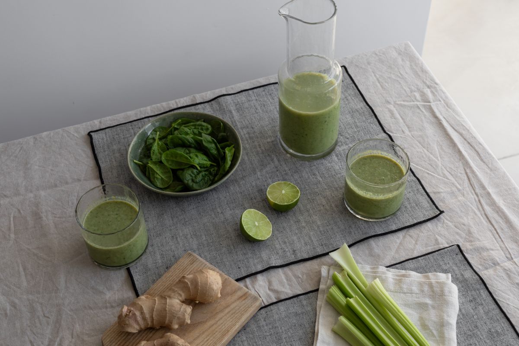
Does the gap between the lens and the gray linen placemat @ 249,192 exceed 30in? True or false? True
Is it more than 20in from the camera to the drinking glass @ 111,226? True or false? True
Depth estimate for the pile of spinach leaves, please. I need it in inches. Digits only. 44.7
Now find how far the gray linen placemat @ 249,192 is from the ginger root @ 170,303. I need it in inches. Digits only. 9.0
Which object has the greater depth, the ceramic bowl or the ginger root @ 170,303? ceramic bowl
